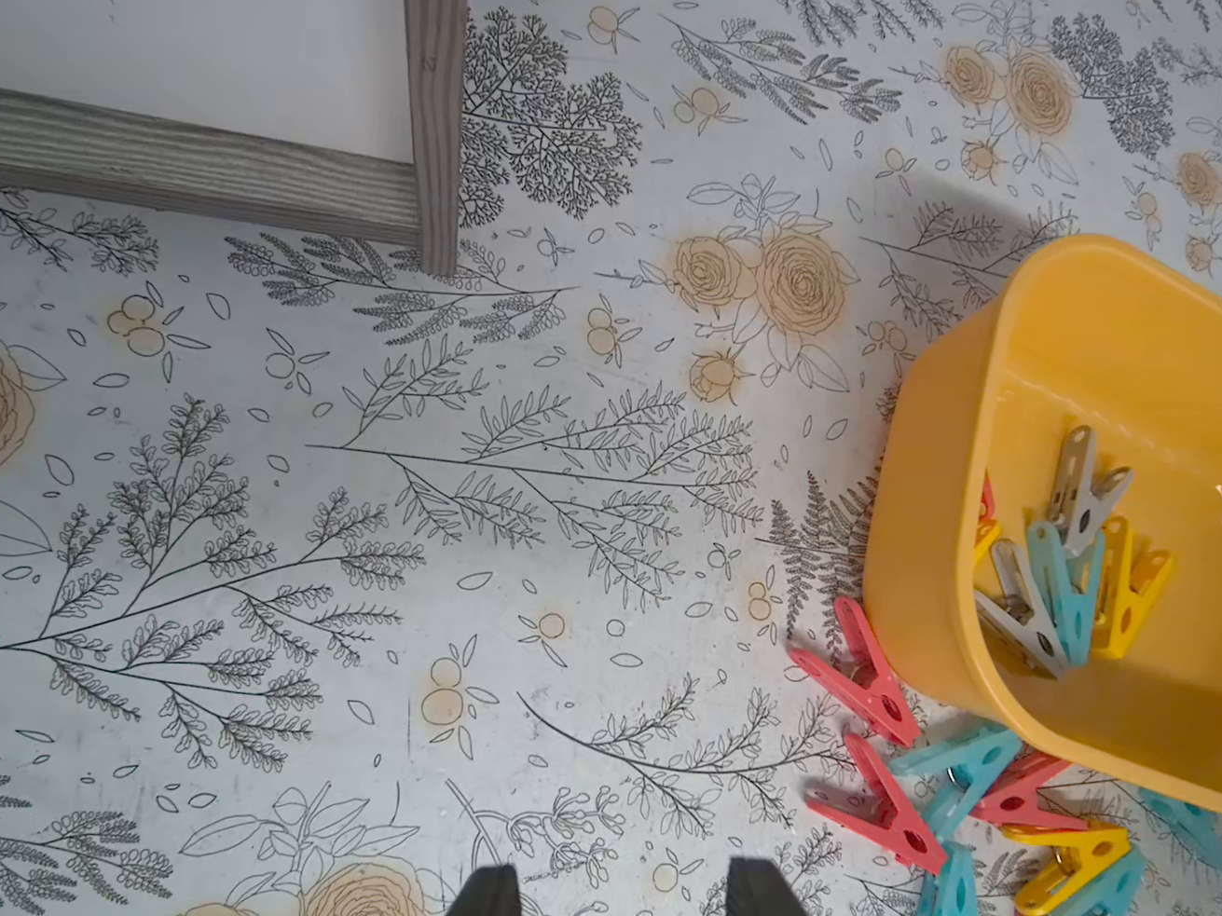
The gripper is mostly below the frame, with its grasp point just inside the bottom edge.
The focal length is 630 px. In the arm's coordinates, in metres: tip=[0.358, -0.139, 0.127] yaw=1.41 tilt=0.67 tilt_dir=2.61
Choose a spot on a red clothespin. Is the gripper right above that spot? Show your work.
Red clothespin: at (874, 693)
Spot straight below the gripper: (513, 746)
Gap right in the picture: about 0.129 m
Gap up in the picture: about 0.014 m
Picture right, in the arm's axes = (cos(yaw), sin(yaw)) = (cos(1.41), sin(1.41)) = (0.160, 0.987)
Picture up, in the arm's axes = (-sin(yaw), cos(yaw)) = (-0.987, 0.160)
Move = gap right * picture right + gap up * picture up = 0.129 * (0.160, 0.987) + 0.014 * (-0.987, 0.160) = (0.007, 0.130) m
New position = tip + move = (0.358, -0.139) + (0.007, 0.130) = (0.365, -0.009) m
Distance to move = sqrt(0.007^2 + 0.130^2) = 0.130 m
Lined up (within 0.02 m)? 0.130 >= 0.02, so no
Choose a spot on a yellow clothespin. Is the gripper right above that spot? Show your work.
Yellow clothespin: at (1129, 592)
Spot straight below the gripper: (513, 746)
Gap right in the picture: about 0.257 m
Gap up in the picture: about 0.050 m
Picture right, in the arm's axes = (cos(yaw), sin(yaw)) = (cos(1.41), sin(1.41)) = (0.160, 0.987)
Picture up, in the arm's axes = (-sin(yaw), cos(yaw)) = (-0.987, 0.160)
Move = gap right * picture right + gap up * picture up = 0.257 * (0.160, 0.987) + 0.050 * (-0.987, 0.160) = (-0.008, 0.262) m
New position = tip + move = (0.358, -0.139) + (-0.008, 0.262) = (0.350, 0.123) m
Distance to move = sqrt((-0.008)^2 + 0.262^2) = 0.262 m
Lined up (within 0.02 m)? 0.262 >= 0.02, so no
